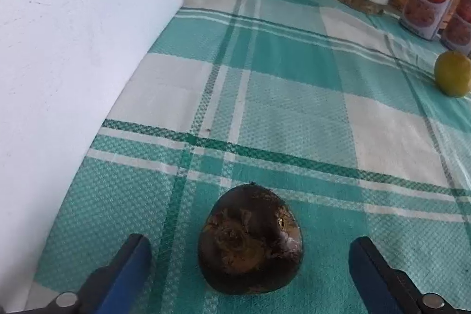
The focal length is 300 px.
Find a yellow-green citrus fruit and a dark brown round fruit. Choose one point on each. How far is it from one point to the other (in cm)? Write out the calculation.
Yellow-green citrus fruit: at (454, 72), depth ≈ 24.3 cm
Dark brown round fruit: at (251, 239), depth ≈ 10.3 cm
Gap across the image ≈ 24.1 cm
Depth gap = 24.3 - 10.3 = 14.0 cm
Total distance = √(gap across the image² + depth gap²) = √(24.1² + 14.0²) = 27.9 cm
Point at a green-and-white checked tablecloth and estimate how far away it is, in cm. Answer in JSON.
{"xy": [300, 92], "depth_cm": 20.6}
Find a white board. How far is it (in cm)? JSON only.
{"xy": [11, 81], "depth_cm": 6.9}
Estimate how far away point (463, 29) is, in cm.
34.1
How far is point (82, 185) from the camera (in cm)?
12.9
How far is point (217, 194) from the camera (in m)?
0.14
